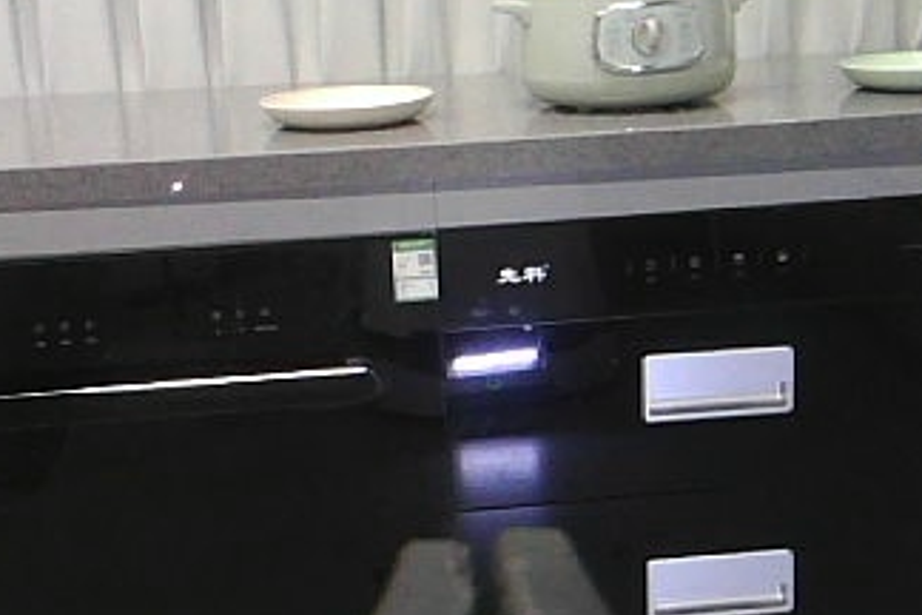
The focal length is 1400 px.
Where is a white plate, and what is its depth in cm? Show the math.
Position in the image: (328, 106)
Endpoints: (266, 108), (422, 108)
Size in the image = 422 - 266 = 156 px
True size ≈ 17.1 cm
Depth = focal length · true size / size in the image = 1400 · 17.1 / 156 = 153.5 cm
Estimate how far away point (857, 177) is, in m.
1.446
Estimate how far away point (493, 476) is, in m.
1.492
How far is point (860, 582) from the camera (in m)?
1.569
